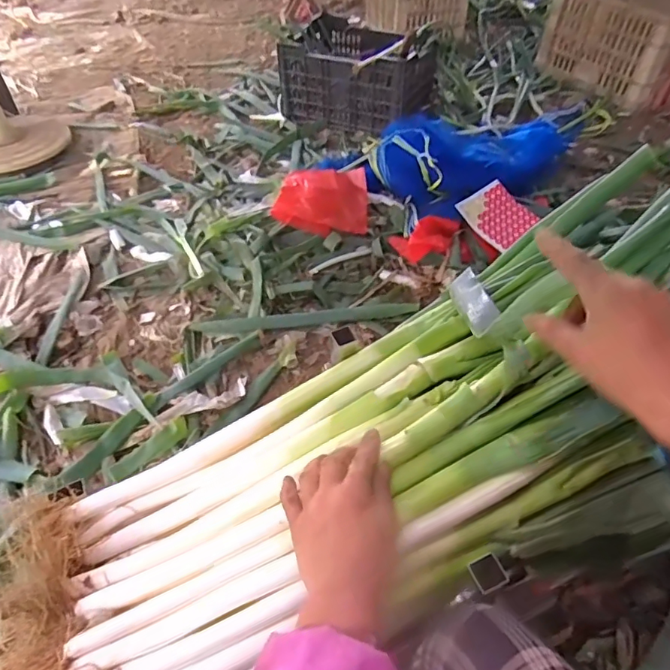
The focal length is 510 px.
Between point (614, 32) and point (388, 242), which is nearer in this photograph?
point (388, 242)

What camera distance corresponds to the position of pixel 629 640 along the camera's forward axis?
75.3cm

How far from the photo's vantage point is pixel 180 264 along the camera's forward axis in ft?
4.142

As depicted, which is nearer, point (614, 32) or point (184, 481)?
point (184, 481)

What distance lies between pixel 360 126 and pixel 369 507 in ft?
5.081

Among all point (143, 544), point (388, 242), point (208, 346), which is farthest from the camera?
point (388, 242)

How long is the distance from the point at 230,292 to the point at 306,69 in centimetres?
89.8

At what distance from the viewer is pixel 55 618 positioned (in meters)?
0.460

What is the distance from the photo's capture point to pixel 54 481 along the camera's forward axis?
0.889 m

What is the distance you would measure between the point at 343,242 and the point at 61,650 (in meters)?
1.032

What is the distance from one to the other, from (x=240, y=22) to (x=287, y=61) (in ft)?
3.636

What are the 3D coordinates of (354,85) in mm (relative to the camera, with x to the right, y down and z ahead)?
(63, -786, 1603)

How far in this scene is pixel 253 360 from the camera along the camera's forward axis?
1083mm

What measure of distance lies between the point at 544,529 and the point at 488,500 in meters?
0.059

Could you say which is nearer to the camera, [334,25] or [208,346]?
[208,346]

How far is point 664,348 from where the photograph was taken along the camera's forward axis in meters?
0.332

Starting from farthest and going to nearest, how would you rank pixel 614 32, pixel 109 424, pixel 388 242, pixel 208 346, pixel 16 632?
1. pixel 614 32
2. pixel 388 242
3. pixel 208 346
4. pixel 109 424
5. pixel 16 632

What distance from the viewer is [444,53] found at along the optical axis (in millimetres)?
1932

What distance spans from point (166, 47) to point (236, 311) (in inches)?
71.24

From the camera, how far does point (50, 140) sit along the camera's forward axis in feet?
5.407

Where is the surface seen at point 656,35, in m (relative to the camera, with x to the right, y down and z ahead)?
(1.064, -0.992, 1.687)

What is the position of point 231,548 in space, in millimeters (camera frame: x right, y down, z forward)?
(-105, 218, 520)

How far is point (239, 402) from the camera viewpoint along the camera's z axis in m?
1.017
